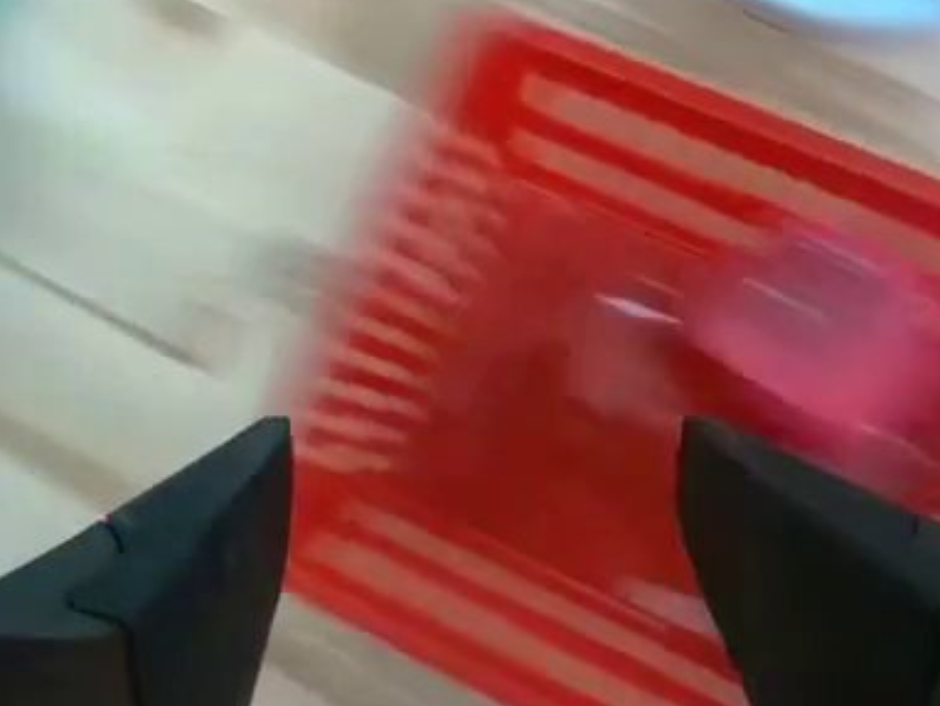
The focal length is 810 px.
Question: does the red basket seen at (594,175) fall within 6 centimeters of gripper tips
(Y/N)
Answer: N

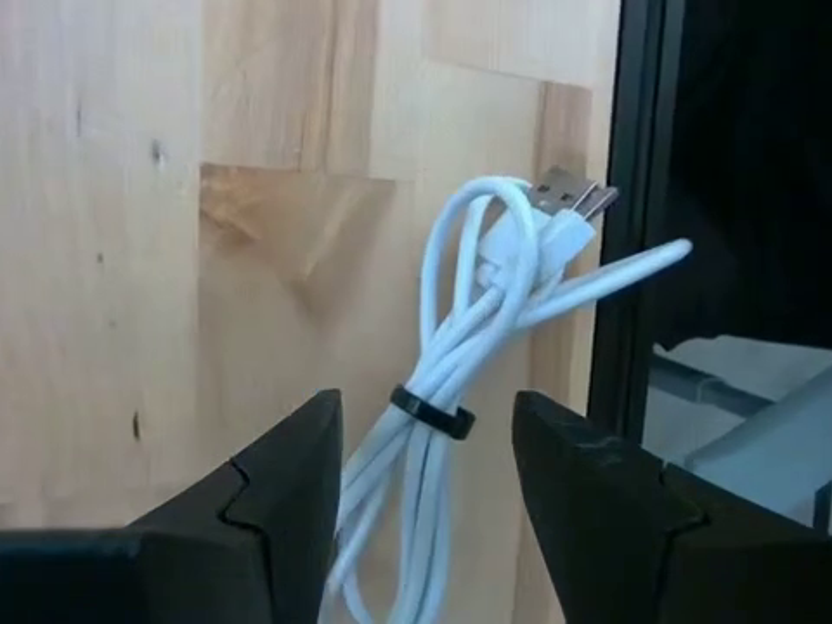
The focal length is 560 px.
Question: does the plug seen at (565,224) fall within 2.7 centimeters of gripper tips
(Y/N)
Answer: N

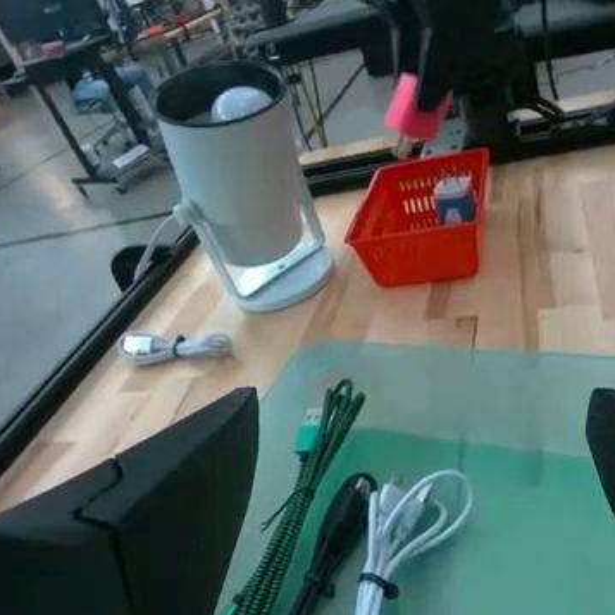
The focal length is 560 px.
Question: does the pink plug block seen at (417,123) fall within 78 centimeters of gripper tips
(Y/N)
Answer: Y

